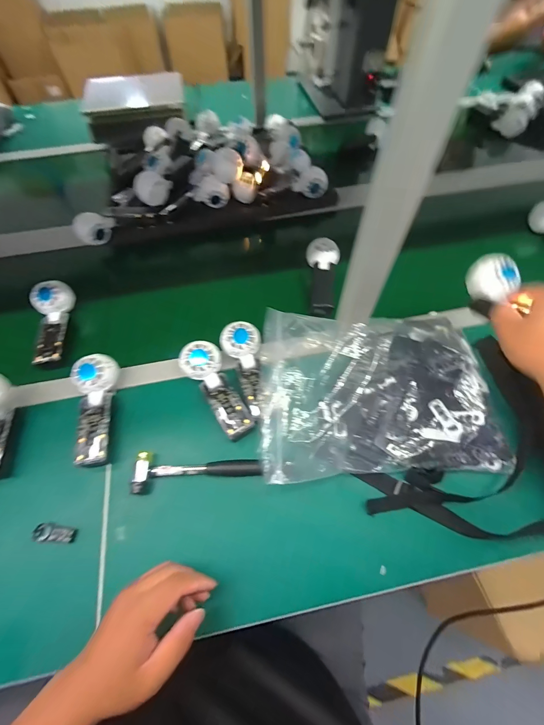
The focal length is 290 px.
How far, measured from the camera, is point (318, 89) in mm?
999

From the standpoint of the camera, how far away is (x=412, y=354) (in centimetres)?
47.4

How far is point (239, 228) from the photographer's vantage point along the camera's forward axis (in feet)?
2.562

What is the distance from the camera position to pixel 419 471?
40.6 centimetres

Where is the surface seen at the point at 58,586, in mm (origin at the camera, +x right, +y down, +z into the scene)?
(-273, 288, 375)

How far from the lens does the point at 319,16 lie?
0.910 meters

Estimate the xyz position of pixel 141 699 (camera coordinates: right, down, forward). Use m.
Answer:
(-0.121, 0.313, 0.271)

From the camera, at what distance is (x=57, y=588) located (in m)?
0.374

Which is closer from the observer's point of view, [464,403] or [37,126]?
[464,403]

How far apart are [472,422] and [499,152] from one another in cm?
107.1

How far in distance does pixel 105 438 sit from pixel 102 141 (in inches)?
35.67

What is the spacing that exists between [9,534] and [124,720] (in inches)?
10.59

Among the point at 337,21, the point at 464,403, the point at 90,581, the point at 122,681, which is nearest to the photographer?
the point at 122,681

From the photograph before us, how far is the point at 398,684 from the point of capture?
2.712 feet

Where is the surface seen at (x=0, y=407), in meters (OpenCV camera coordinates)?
(-0.412, 0.069, 0.444)

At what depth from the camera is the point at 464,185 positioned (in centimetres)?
106.4

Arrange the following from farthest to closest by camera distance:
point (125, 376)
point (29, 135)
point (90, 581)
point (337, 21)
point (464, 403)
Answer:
point (29, 135) > point (337, 21) > point (125, 376) > point (464, 403) > point (90, 581)

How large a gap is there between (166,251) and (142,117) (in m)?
0.420

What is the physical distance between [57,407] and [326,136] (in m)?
1.309

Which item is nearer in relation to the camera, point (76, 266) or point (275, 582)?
point (275, 582)

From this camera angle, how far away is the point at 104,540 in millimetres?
401

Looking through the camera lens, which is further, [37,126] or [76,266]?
[37,126]

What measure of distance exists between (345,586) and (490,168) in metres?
1.336
